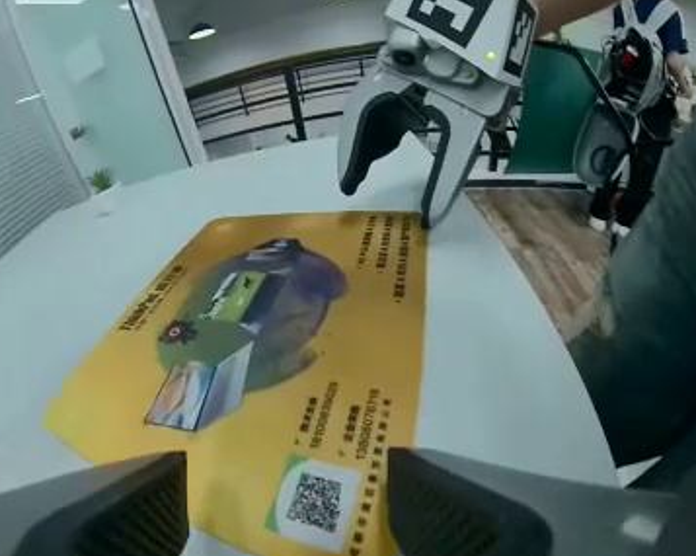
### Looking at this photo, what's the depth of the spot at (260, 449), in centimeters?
12.6 cm

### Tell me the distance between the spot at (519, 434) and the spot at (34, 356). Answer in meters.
0.394 m

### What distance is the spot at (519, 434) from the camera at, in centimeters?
12.6 cm

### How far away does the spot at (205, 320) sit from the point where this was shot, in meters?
0.201 m

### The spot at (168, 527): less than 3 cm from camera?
no

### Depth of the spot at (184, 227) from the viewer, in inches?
13.3 in

